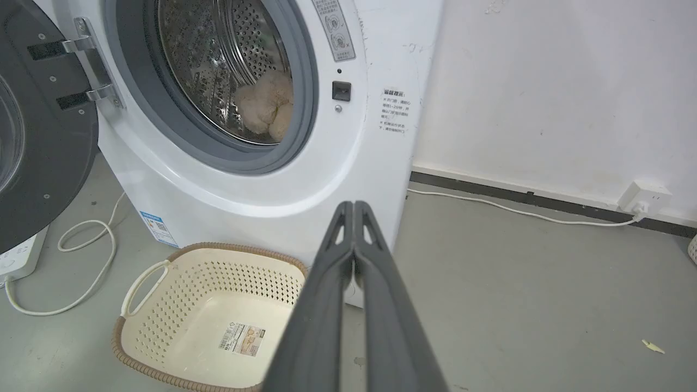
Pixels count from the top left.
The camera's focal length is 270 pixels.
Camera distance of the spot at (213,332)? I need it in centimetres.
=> 54.7
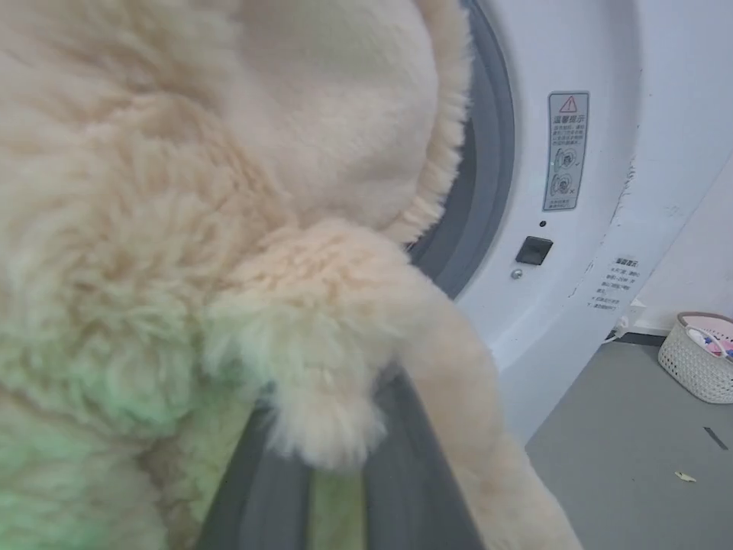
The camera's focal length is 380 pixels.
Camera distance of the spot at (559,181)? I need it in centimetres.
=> 26.2
